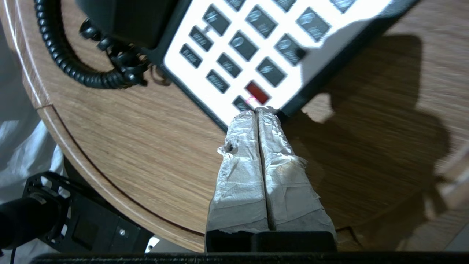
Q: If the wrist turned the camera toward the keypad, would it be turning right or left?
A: right
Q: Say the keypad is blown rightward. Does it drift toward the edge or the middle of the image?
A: the edge
